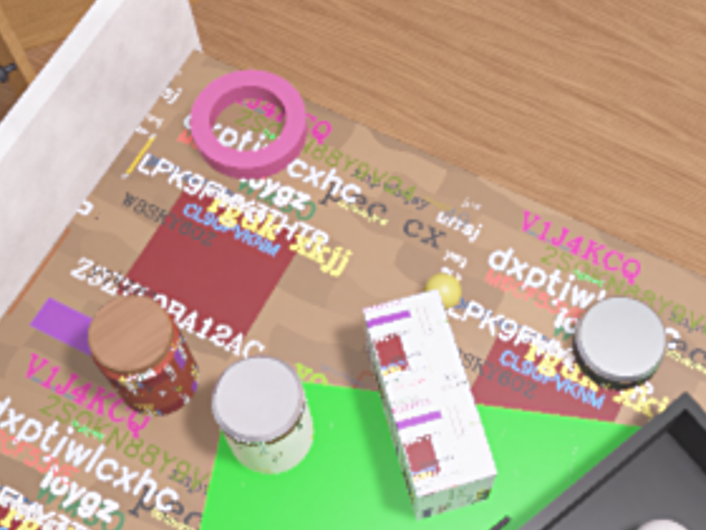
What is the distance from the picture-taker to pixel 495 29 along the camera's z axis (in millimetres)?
1978

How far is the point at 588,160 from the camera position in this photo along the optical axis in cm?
185.5

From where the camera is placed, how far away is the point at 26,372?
40.10 inches

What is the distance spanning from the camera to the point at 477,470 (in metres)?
0.861

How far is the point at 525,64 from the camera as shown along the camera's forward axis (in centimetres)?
194.3

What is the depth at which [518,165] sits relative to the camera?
185.5 cm

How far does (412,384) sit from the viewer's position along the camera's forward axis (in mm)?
894

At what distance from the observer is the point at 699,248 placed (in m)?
1.775

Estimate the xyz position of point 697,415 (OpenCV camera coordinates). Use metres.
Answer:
(0.291, 0.127, 0.893)

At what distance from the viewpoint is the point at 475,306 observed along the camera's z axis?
102.7 centimetres
